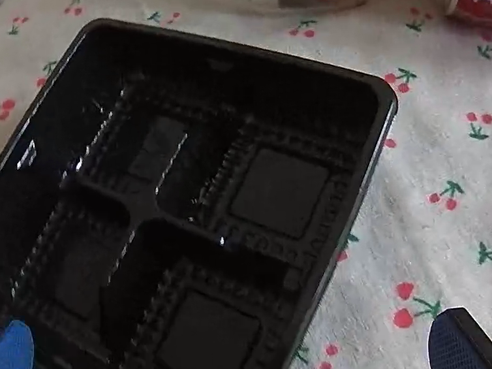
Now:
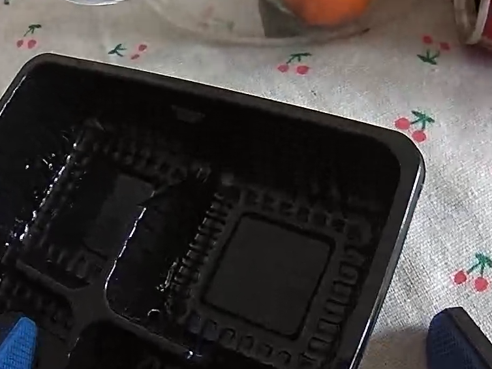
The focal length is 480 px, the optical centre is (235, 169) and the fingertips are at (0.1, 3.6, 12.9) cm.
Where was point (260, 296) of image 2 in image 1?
[273, 207]
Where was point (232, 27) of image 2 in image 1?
out of view
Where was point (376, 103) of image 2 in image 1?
[369, 62]
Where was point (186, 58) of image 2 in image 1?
[212, 23]
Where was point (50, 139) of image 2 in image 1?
[101, 89]
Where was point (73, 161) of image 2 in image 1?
[120, 107]
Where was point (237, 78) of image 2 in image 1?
[256, 40]
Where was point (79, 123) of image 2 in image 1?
[125, 76]
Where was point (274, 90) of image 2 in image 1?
[285, 49]
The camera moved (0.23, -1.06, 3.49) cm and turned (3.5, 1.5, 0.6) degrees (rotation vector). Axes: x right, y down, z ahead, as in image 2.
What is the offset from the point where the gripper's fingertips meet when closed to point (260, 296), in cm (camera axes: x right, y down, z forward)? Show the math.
In image 1: (273, 207)
Lens distortion: small
Corrected for the turn = (273, 207) rotated by (-3.5, -1.5, -0.6) degrees = (261, 236)
Parallax in y = 236 − 296 = -60 px
Pixels from centre = 236 − 169 = 67 px
Depth = (focal length × move down − pixels from centre × move ahead) ÷ parallax = (480 × (-1.06) − 67 × 3.49) ÷ (-60) = (-508.8 − 233.83) ÷ (-60) = -742.63 ÷ (-60) = 12.4 cm
Right of the camera = (x − centre x) × depth ÷ focal length = (260 − 235) × 12.4 ÷ 480 = 0.6 cm
Down from the camera = (y − centre y) × depth ÷ focal length = (296 − 169) × 12.4 ÷ 480 = 3.3 cm
From the fingertips = (right, down, depth) − fingertips = (0.6, 3.3, 12.4) − (0.1, 3.6, 12.9) = (0.5, -0.3, -0.5) cm
Between the fingers? yes
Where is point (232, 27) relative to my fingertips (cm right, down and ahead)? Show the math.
In image 1: out of view, so can't triangulate
Estimated depth ≈ 15.8 cm
Right of the camera = (x − centre x) × depth ÷ focal length = (232 − 235) × 15.8 ÷ 480 = -0.1 cm
Down from the camera = (y − centre y) × depth ÷ focal length = (27 − 169) × 15.8 ÷ 480 = -4.7 cm
From the fingertips = (right, down, depth) − fingertips = (-0.1, -4.7, 15.8) − (0.1, 3.6, 12.9) = (-0.2, -8.3, 2.9) cm
Between the fingers? no
